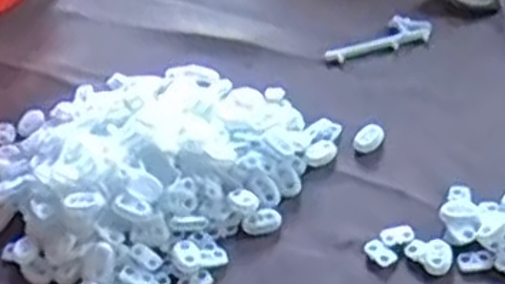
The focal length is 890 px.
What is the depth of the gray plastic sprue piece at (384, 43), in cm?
62.4
